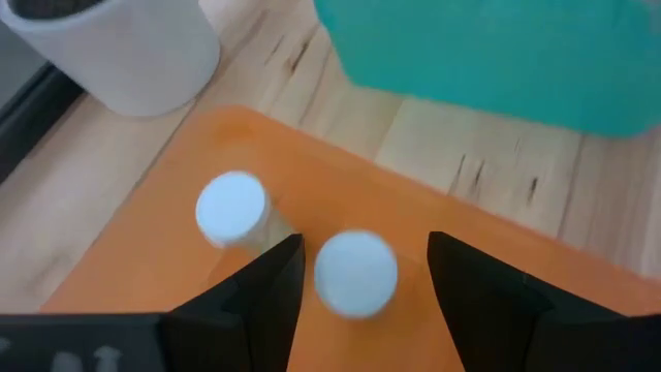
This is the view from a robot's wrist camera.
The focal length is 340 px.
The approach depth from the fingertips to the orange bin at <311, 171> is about 3.5 inches.
